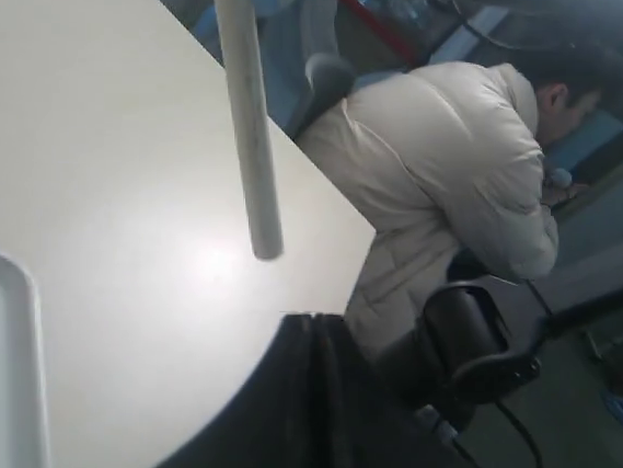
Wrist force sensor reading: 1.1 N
Prompt: Please report the distance between the lens and the pale jacket at [446, 179].
Response: About 104.7 cm

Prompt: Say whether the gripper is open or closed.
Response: It can't be told for sure, because only a blurry dark shape shows at the bottom edge.

Prompt: Say whether point [133, 242] is located less than 68 cm from the camera that shot this. (yes/no)
Response: Yes

Prompt: I want the depth gap: how far behind the point at [473, 337] is point [434, 186]?
Response: About 57.5 cm

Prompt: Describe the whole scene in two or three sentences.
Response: A tilted view shows a pale tabletop with the edge of a light tray at the left and a whitish rod extending down from the top. Beyond the table, a person in a pale puffy jacket is turned away, near some dark equipment and cables. A blurry dark shape fills the bottom of the view.

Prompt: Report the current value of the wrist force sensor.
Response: The wrist force sensor reads 1.1 N.

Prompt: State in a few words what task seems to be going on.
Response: Unclear, possibly handling a pale rod

